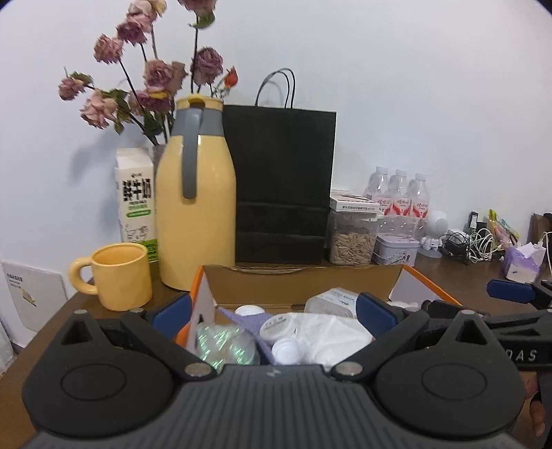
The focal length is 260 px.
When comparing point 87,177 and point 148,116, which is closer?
point 148,116

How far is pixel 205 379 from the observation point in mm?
57

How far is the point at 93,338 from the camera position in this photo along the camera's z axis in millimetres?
64

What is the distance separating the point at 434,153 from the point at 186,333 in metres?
0.76

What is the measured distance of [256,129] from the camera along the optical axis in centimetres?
48.9

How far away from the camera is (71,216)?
59.6 centimetres

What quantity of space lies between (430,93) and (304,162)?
0.48 meters

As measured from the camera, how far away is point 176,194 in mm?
355

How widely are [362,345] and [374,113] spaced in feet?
1.92

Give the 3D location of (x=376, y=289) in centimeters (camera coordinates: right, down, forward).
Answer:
(17.0, 9.7, 39.6)

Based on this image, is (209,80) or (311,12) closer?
(209,80)

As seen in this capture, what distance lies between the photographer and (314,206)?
1.717ft

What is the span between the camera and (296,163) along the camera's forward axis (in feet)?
1.65

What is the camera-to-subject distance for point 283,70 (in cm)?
54.1

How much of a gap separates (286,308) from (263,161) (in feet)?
0.95

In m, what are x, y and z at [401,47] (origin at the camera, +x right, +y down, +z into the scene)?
(0.359, -0.517, 0.526)

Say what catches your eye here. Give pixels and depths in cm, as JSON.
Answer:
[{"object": "brown wooden table", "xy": [459, 276], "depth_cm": 50.8}]

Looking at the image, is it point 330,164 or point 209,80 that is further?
point 330,164
